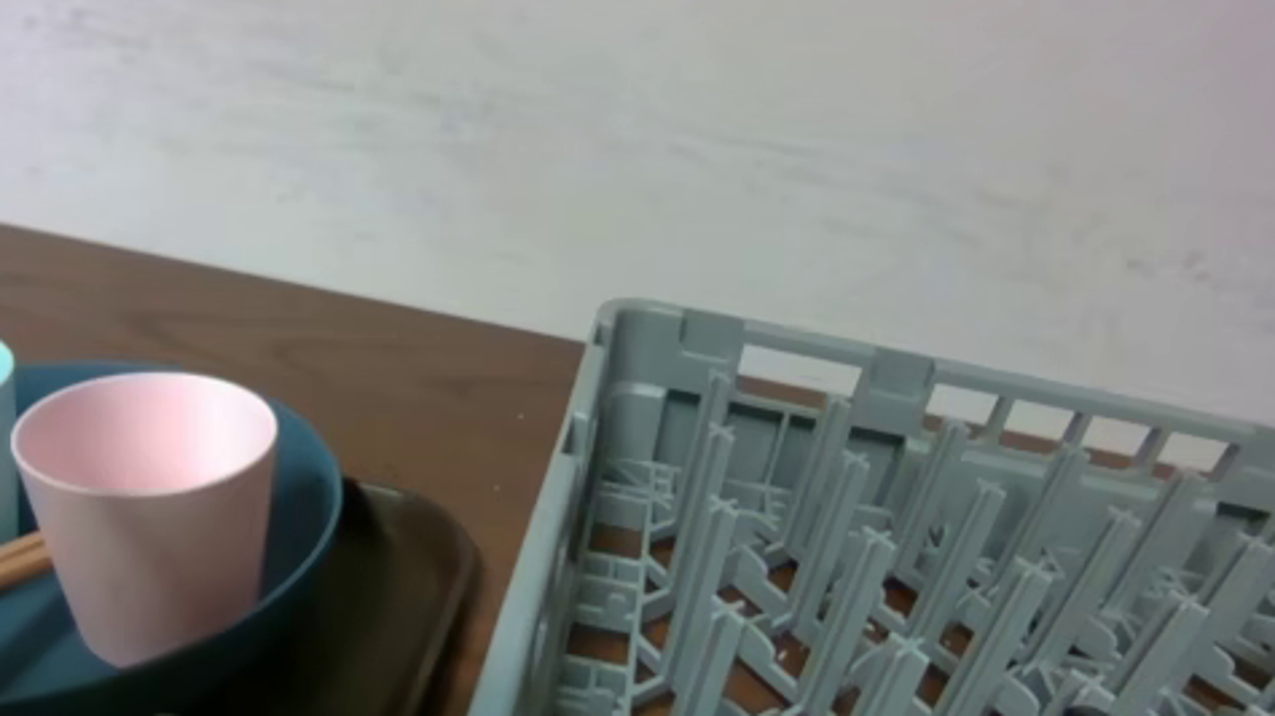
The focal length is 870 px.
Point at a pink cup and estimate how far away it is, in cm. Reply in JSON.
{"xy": [143, 449], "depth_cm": 30.3}
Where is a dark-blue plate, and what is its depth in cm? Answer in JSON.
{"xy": [6, 711], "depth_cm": 22.4}
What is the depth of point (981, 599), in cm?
38.1
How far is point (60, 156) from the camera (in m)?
0.584
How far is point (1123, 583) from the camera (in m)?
0.395
